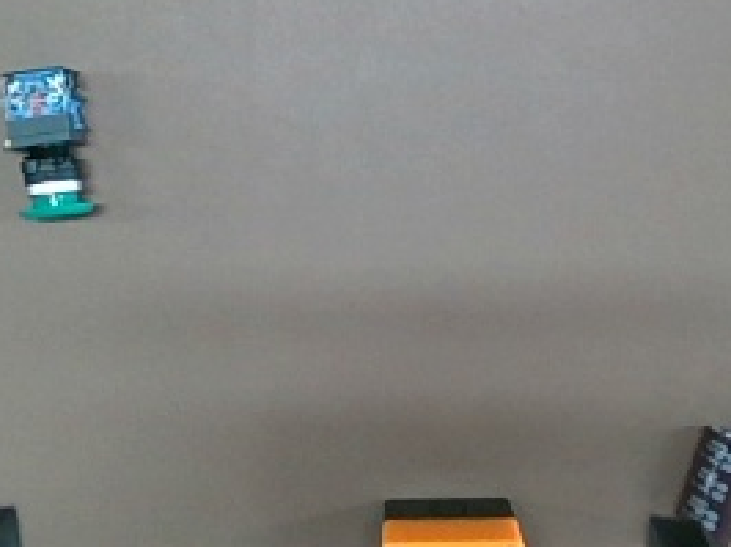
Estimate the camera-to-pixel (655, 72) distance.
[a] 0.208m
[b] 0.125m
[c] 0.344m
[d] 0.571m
d
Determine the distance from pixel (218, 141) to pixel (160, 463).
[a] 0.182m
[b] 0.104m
a
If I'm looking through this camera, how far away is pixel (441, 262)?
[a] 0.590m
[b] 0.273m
a
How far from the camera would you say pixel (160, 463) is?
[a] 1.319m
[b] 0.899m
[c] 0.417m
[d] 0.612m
d
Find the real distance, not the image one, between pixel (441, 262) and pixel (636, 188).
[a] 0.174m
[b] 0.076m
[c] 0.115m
c
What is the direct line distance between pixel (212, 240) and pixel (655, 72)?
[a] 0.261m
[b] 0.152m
a
